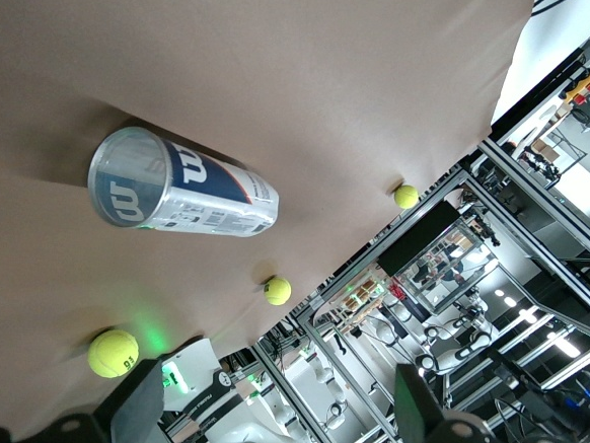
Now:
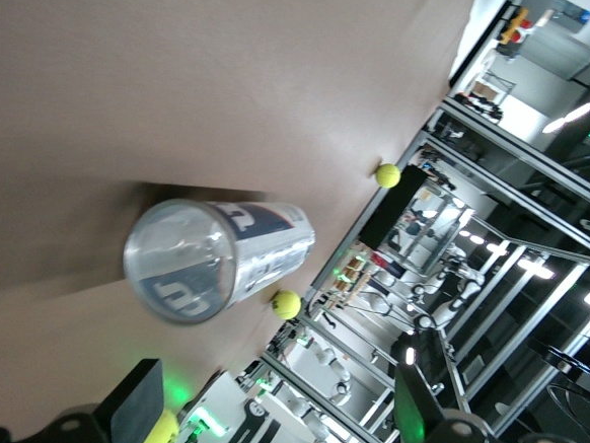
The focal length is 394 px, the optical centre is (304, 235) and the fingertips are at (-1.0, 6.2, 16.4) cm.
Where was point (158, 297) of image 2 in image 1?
[108, 192]
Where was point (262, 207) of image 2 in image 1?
[219, 164]
